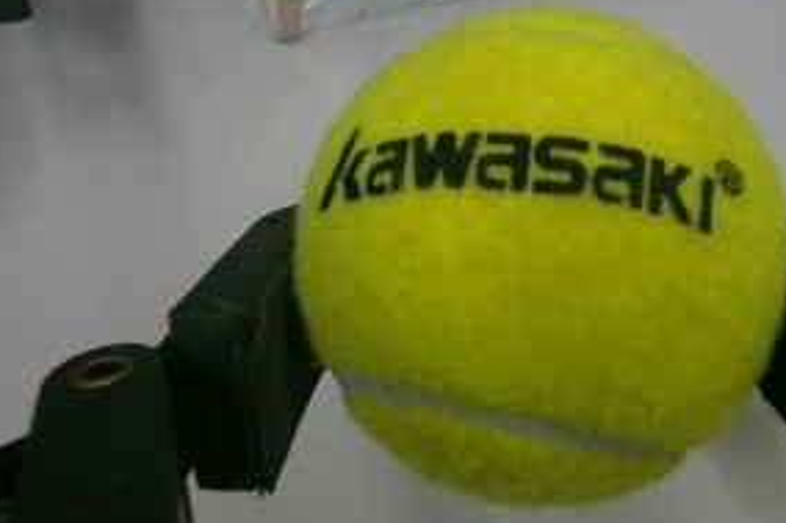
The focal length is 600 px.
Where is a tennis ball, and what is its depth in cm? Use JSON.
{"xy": [543, 255], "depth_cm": 5.8}
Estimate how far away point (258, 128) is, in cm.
21.6
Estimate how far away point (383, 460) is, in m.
0.171
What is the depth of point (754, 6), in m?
0.267
